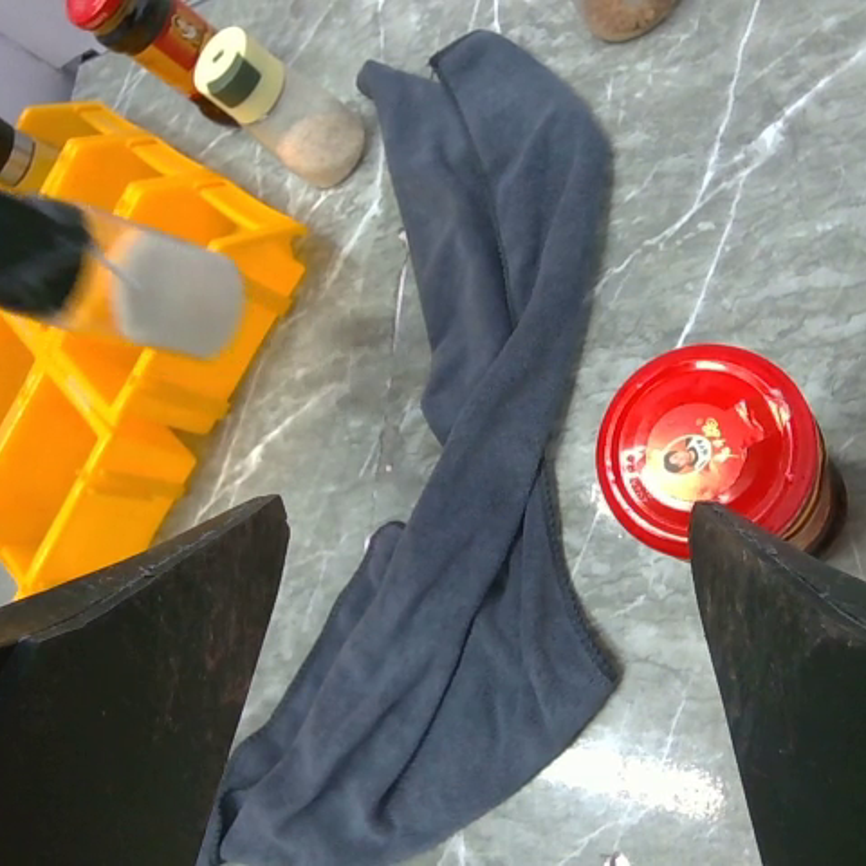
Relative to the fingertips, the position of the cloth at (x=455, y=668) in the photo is lower.
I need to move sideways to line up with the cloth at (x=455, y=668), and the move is 2.3 cm left.
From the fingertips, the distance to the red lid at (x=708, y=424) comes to 9.1 cm.
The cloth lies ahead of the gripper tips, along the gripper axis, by 6.2 cm.
